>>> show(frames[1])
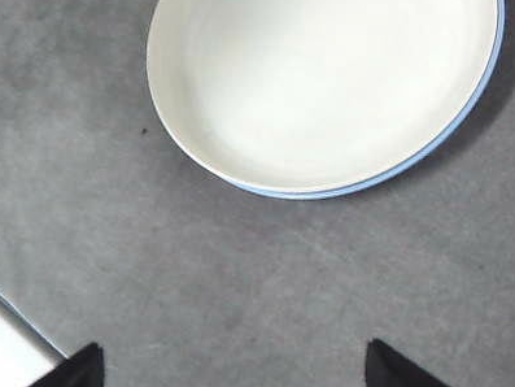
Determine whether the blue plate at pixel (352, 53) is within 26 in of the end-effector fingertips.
Yes
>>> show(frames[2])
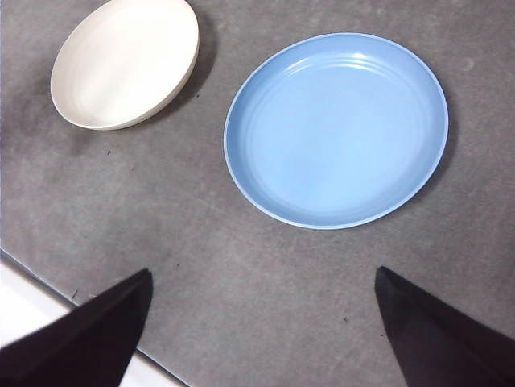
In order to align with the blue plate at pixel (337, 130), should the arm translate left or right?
Right
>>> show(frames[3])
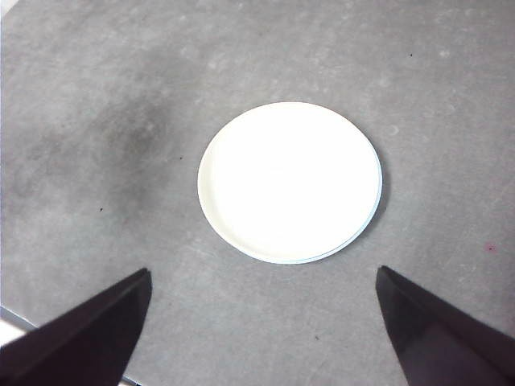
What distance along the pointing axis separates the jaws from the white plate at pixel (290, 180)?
12.1 in
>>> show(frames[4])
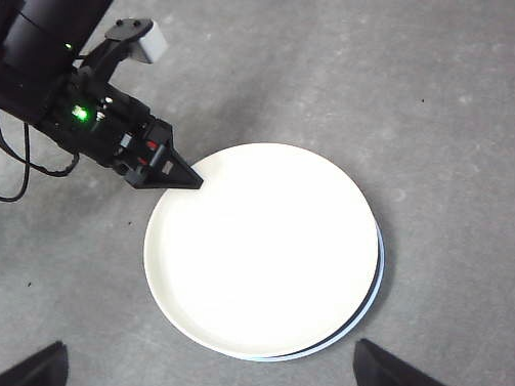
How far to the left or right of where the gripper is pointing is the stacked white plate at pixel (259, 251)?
Right 1.8 in
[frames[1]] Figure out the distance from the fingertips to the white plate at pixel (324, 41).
11.3 in
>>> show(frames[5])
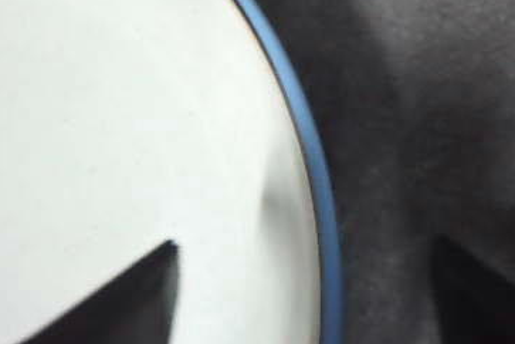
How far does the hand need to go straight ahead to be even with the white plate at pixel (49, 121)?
2.1 in
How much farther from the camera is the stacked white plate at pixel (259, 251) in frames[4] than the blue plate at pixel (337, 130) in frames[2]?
3.4 in
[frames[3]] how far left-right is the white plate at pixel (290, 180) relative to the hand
Right 1.2 in
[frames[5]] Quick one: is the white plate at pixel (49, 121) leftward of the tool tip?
Yes
